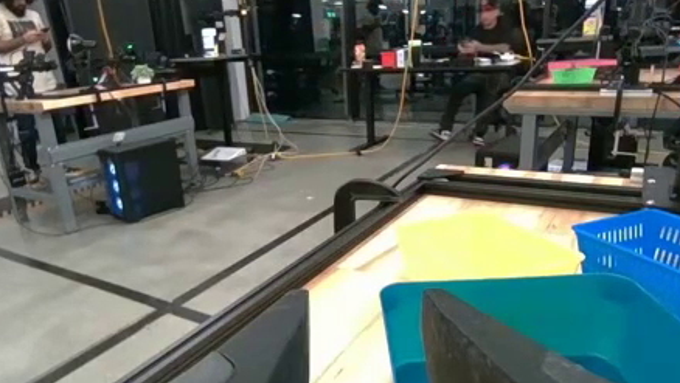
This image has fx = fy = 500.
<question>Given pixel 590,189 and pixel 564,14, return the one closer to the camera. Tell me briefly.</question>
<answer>Measured from the camera, the closer of pixel 590,189 and pixel 564,14 is pixel 590,189.</answer>
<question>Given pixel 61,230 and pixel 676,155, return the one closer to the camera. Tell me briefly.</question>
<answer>Measured from the camera, the closer of pixel 61,230 and pixel 676,155 is pixel 676,155.</answer>
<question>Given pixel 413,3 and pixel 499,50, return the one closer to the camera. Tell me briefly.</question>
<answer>Measured from the camera, the closer of pixel 413,3 and pixel 499,50 is pixel 499,50.</answer>
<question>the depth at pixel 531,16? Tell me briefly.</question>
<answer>The range from the camera to pixel 531,16 is 12.3 feet.</answer>
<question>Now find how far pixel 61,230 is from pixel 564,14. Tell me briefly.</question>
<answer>Taking depth into account, pixel 564,14 and pixel 61,230 are 12.2 feet apart.</answer>
